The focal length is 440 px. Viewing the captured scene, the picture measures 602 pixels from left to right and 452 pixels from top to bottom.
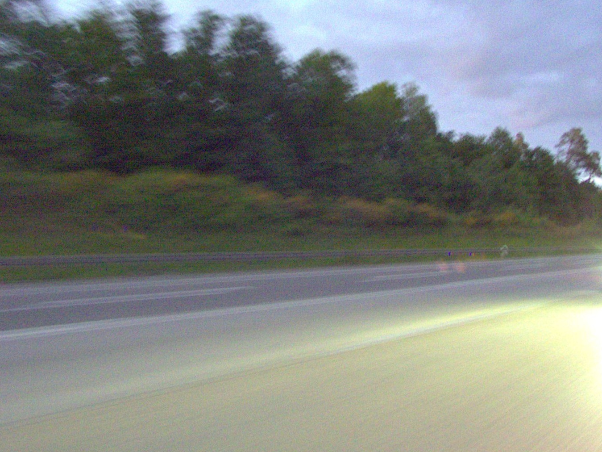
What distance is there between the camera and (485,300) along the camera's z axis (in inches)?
433

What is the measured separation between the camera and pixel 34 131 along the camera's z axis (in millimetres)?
25441

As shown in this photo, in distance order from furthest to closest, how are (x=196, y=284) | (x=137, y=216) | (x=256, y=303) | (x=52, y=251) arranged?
1. (x=137, y=216)
2. (x=52, y=251)
3. (x=196, y=284)
4. (x=256, y=303)

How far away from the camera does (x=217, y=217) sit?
88.1ft

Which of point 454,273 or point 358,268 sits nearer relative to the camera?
point 454,273

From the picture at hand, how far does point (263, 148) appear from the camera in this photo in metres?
36.9

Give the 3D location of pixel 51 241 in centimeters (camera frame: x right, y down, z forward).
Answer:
(-1147, 69, 2015)

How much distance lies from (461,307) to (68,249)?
17.6m

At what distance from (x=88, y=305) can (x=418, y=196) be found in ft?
160

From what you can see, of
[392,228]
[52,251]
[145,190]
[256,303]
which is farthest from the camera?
[392,228]

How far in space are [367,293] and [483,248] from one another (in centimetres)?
3043

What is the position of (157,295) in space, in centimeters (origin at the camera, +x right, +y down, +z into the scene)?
(-389, 182, 1190)

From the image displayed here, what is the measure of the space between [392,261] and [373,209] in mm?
9607

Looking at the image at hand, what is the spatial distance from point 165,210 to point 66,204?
5.27 meters

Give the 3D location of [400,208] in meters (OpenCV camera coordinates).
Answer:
(9.05, -1.51, 40.41)

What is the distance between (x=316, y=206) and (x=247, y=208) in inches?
268

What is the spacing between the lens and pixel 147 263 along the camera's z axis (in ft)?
67.8

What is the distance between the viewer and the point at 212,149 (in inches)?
1466

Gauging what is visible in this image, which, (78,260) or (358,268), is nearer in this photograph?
(78,260)

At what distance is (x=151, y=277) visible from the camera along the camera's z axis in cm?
1816

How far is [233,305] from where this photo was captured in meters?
10.0

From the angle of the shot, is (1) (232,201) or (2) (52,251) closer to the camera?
(2) (52,251)

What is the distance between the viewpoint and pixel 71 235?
69.1ft
